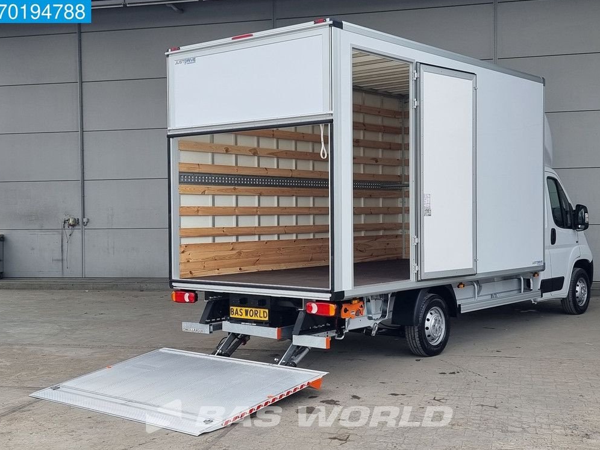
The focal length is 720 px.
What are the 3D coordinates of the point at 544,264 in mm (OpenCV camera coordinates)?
(3101, 504, 9090)

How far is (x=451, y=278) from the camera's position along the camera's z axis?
7.38 meters

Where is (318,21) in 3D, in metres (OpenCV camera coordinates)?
(0.15, -1.71, 6.02)

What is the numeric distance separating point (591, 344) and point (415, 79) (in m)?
3.74

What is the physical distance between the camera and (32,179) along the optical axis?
15.8 m

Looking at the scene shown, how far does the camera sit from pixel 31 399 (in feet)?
20.0

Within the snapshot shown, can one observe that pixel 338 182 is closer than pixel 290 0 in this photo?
Yes

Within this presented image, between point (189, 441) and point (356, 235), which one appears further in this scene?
point (356, 235)

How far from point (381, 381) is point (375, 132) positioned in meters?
5.12

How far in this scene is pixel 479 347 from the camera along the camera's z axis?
8005mm

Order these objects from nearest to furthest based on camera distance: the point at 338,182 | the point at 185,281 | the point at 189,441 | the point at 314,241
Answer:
1. the point at 189,441
2. the point at 338,182
3. the point at 185,281
4. the point at 314,241

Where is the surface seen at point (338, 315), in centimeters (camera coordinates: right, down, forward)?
(33, 78, 623)

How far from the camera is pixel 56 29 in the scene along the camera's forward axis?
15635mm

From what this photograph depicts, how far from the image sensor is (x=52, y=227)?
15738mm

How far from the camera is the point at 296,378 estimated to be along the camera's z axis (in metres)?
5.86

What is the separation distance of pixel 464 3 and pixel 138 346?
29.5 ft

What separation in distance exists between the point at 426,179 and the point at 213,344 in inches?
126

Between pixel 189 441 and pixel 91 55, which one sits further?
pixel 91 55

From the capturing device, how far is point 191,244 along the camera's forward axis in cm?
772

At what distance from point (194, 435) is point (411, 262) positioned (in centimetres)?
293

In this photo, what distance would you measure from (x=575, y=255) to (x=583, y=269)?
44cm

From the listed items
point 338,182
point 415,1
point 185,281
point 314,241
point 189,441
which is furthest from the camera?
point 415,1

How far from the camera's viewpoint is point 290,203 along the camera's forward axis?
9242 millimetres
